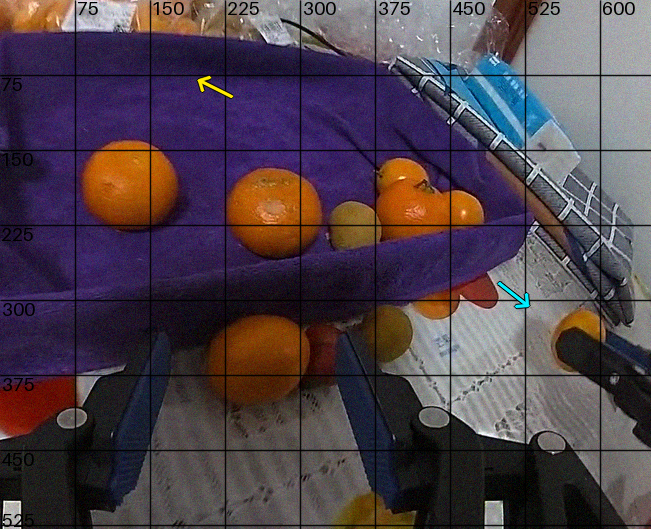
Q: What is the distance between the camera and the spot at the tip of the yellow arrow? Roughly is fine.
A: I'd estimate 266 millimeters.
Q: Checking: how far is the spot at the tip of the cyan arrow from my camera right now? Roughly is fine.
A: Estimated at 266 millimeters.
